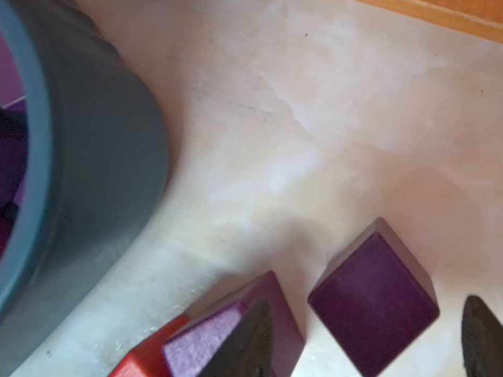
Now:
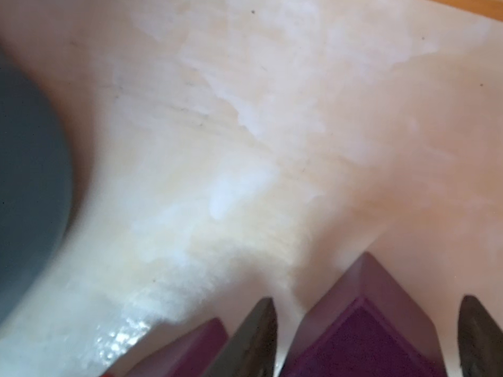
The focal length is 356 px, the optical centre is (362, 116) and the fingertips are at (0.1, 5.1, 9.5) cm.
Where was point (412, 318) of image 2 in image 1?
[414, 264]
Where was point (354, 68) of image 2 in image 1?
[383, 78]
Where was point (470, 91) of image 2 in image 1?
[473, 96]
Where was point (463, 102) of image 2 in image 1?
[467, 104]
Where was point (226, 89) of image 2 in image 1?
[284, 92]
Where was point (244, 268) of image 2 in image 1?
[294, 232]
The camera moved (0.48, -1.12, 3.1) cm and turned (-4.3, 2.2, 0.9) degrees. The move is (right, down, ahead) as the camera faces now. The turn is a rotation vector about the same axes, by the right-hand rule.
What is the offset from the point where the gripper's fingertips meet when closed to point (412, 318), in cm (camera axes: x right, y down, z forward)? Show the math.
Same point in image 1: (414, 264)
Lens distortion: small
Corrected for the turn = (414, 264) rotated by (4.3, -2.2, -0.9) degrees = (401, 232)
Disparity in y = 232 - 318 = -86 px
Pixels from centre = 232 - 116 = 116 px
Depth = (focal length * move down - pixels from centre * move ahead) / disparity = (356 * (-1.12) - 116 * 3.1) / (-86) = (-398.72 - 359.6) / (-86) = -758.32 / (-86) = 8.8 cm
Right of the camera ~ 1.2 cm
Down from the camera ~ 4.7 cm
From the fingertips = (right, down, depth) - fingertips = (1.2, 4.7, 8.8) - (0.1, 5.1, 9.5) = (1.1, -0.4, -0.7) cm
If I closed now, would that point be between the fingertips? yes
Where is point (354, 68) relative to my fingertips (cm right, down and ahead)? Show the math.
Same point in image 1: (383, 78)
Lens distortion: small
Corrected for the turn = (383, 78) rotated by (4.3, -2.2, -0.9) degrees = (369, 51)
Disparity in y = 51 - 68 = -17 px
Pixels from centre = 51 - 116 = -65 px
Depth = (focal length * move down - pixels from centre * move ahead) / disparity = (356 * (-1.12) - (-65) * 3.1) / (-17) = (-398.72 - (-201.5)) / (-17) = -197.22 / (-17) = 11.6 cm
Right of the camera = (x - centre x) * depth / focal length = (354 - 362) * 11.6 / 356 = -0.3 cm
Down from the camera = (y - centre y) * depth / focal length = (68 - 116) * 11.6 / 356 = -1.6 cm
From the fingertips = (right, down, depth) - fingertips = (-0.3, -1.6, 11.6) - (0.1, 5.1, 9.5) = (-0.4, -6.7, 2.1) cm
If I closed now, would that point be between the fingertips? no
